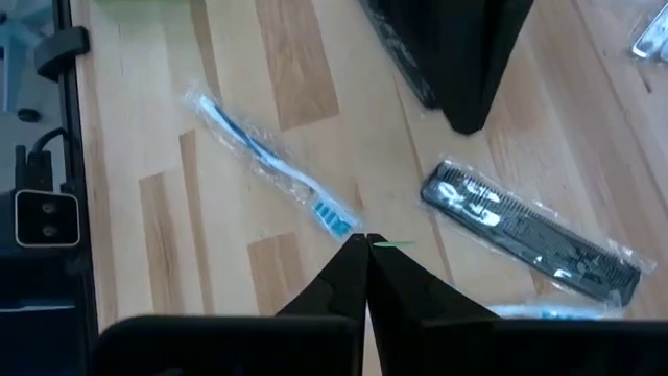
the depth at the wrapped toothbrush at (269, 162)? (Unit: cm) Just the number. 25.0
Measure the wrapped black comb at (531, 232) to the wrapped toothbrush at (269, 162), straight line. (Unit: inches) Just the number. 7.0
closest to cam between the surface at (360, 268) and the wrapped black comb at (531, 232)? surface at (360, 268)
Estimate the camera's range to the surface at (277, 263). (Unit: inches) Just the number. 9.4
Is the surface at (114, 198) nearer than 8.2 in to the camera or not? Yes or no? no
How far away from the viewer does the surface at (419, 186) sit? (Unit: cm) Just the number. 22.3
